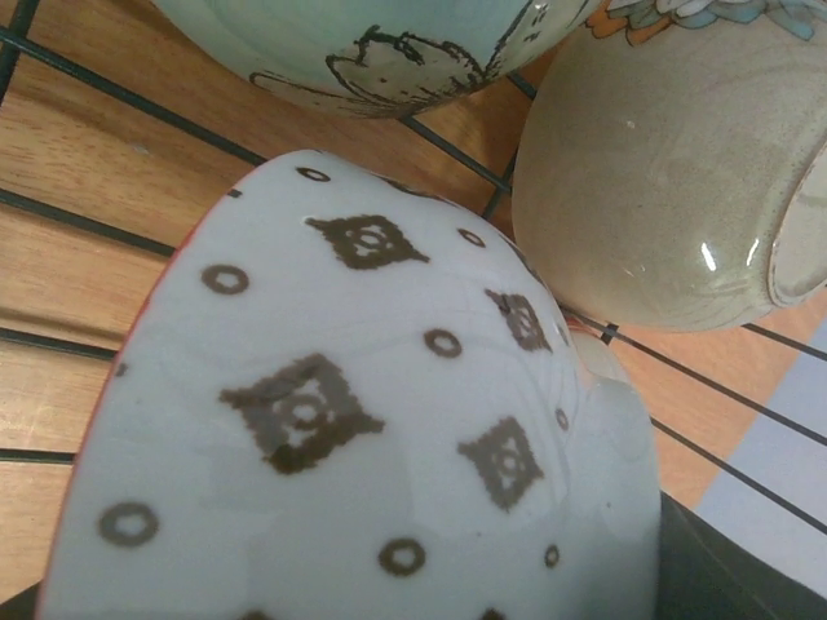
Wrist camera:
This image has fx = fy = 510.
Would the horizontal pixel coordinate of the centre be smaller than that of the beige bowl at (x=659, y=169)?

yes

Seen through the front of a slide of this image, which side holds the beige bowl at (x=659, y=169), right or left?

right

